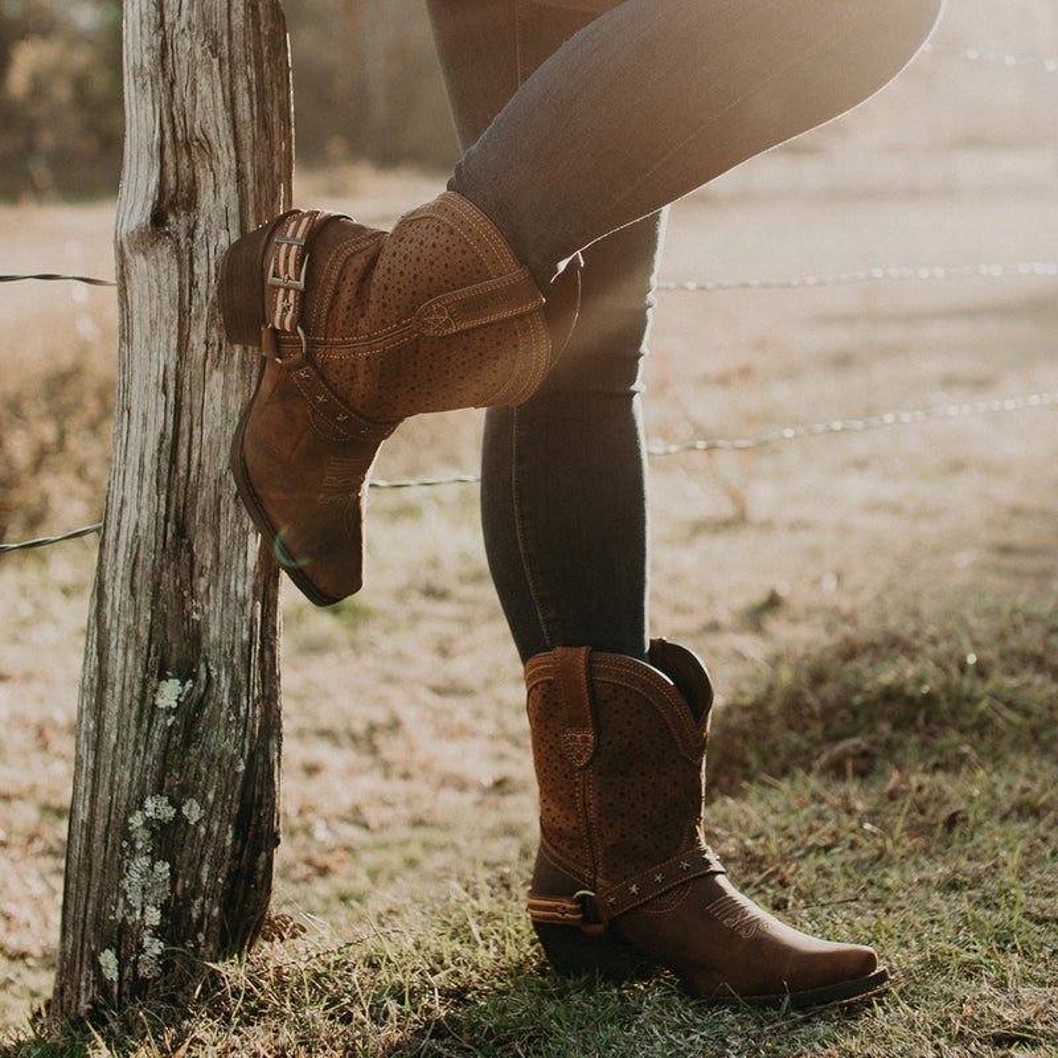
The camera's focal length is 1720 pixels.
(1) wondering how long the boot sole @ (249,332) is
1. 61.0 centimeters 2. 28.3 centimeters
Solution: 2
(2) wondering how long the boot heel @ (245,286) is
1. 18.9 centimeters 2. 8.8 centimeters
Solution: 2
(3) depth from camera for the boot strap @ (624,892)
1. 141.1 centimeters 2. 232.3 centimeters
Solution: 1
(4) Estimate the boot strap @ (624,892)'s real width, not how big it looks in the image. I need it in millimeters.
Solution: 24 millimeters
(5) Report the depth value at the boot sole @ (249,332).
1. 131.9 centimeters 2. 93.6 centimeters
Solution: 1
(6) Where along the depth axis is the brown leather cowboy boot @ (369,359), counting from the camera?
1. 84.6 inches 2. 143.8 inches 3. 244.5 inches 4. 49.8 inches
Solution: 4
